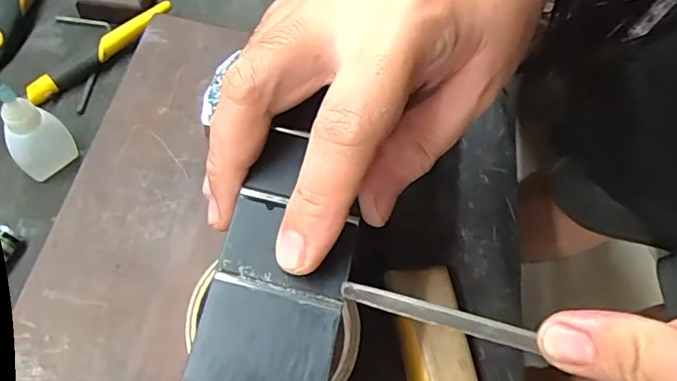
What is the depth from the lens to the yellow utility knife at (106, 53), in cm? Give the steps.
Opposite edges: (28, 100), (172, 7)
Real size across the line of sight: about 12.3 cm
Size in the image = sqrt((172 - 28)^2 + (100 - 7)^2) = 171 px
Focal length: about 510 px
Distance from the camera = focal length * real size / size in the image = 510 * 12.3 / 171 = 36.7 cm
